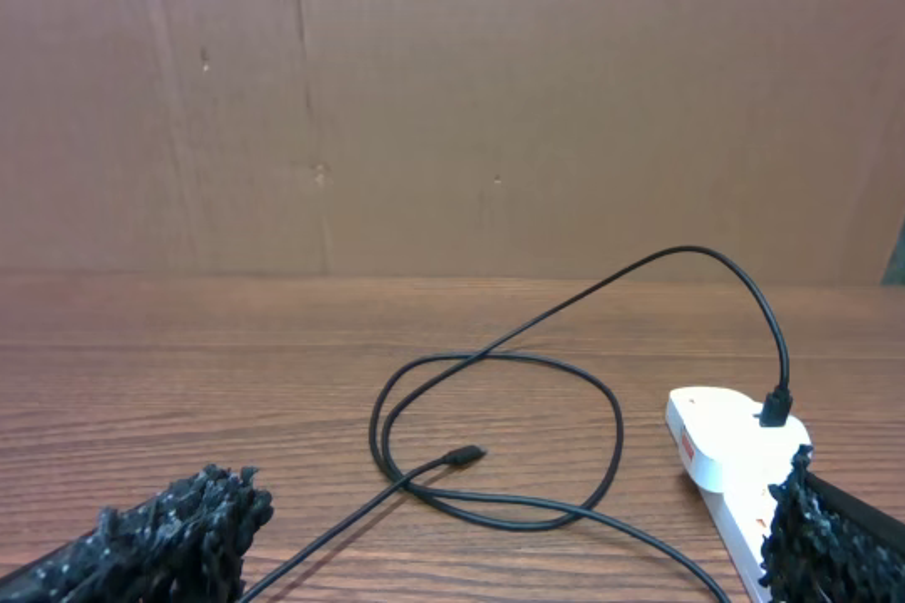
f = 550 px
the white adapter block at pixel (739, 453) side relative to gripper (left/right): Right.
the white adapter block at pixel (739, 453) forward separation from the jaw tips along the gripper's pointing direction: 165 millimetres.
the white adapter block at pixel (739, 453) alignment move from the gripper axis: Right: 122 millimetres / down: 130 millimetres.
